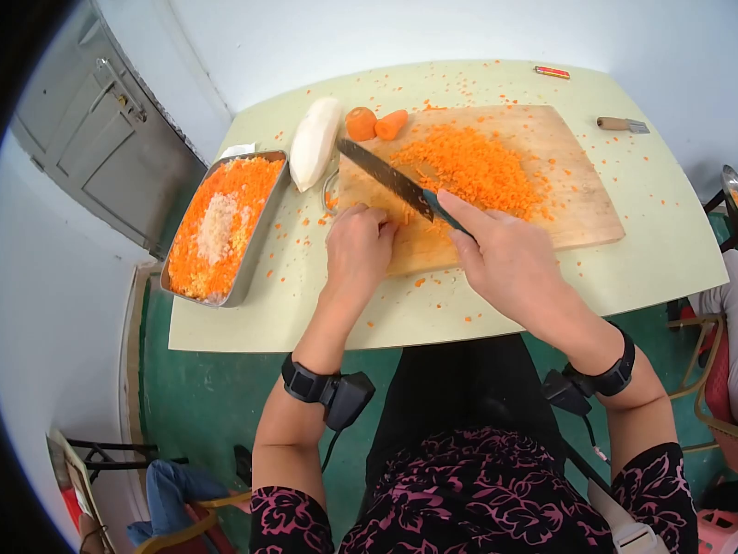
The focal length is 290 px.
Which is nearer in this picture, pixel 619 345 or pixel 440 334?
pixel 619 345

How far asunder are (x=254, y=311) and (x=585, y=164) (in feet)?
1.703

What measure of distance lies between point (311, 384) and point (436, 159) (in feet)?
1.036

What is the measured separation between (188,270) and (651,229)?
70.1 centimetres

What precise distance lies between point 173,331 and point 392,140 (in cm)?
47.3

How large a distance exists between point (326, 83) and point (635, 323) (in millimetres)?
1434

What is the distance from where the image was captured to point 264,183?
39.7cm

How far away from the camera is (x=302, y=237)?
38.6 cm

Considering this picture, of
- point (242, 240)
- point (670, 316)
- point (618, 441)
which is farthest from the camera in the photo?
point (670, 316)

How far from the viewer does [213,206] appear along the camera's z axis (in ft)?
1.290

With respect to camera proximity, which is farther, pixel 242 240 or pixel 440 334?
pixel 242 240

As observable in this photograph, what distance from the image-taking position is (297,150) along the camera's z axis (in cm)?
38.6

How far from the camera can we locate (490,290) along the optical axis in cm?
19.2

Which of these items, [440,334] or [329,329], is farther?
[440,334]

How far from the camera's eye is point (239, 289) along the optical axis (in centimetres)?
34.4

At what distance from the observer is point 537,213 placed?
298 mm

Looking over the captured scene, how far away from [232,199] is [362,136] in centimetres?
22.2

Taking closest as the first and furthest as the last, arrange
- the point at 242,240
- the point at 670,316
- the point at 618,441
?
the point at 618,441, the point at 242,240, the point at 670,316

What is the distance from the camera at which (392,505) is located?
0.664 ft

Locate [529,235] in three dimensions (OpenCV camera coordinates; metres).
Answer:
(0.114, -0.030, 0.179)

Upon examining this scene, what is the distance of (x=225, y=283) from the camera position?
0.342 meters

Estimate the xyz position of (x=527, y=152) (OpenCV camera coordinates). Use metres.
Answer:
(0.220, -0.182, 0.332)

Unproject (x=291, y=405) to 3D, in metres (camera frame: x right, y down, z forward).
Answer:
(-0.085, 0.133, 0.271)
